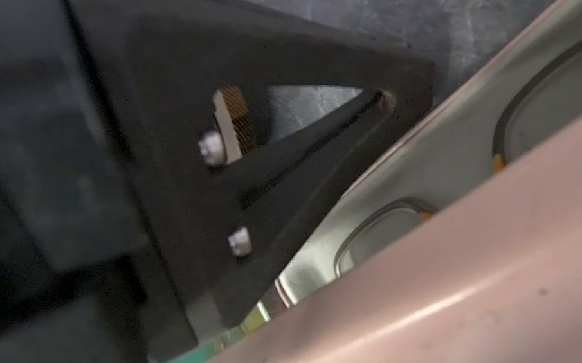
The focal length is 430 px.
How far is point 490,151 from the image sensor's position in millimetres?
110

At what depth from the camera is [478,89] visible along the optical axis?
4.26 inches

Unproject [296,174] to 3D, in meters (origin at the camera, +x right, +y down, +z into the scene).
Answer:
(0.002, -0.001, 0.100)

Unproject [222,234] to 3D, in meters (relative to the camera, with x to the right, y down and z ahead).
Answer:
(-0.012, 0.010, 0.089)

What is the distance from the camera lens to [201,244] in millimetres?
87

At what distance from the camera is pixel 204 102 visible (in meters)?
0.082

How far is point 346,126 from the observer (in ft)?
0.355

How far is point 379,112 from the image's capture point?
0.357 feet

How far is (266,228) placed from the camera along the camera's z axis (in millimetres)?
97

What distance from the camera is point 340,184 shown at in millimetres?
105

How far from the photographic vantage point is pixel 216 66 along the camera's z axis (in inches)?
3.19
